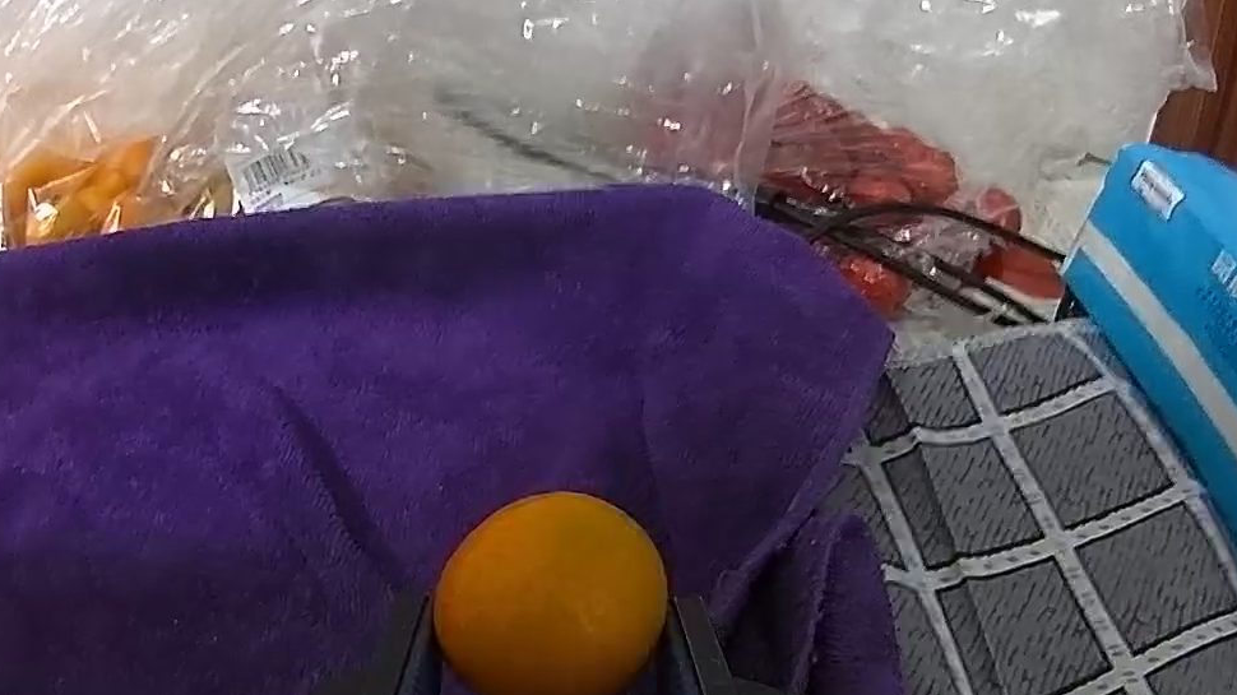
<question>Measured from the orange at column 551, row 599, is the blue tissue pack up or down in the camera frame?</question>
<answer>up</answer>
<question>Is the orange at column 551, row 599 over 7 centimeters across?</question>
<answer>no</answer>
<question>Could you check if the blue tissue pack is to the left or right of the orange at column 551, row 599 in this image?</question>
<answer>right</answer>
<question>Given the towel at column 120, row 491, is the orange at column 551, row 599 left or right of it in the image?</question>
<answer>right</answer>
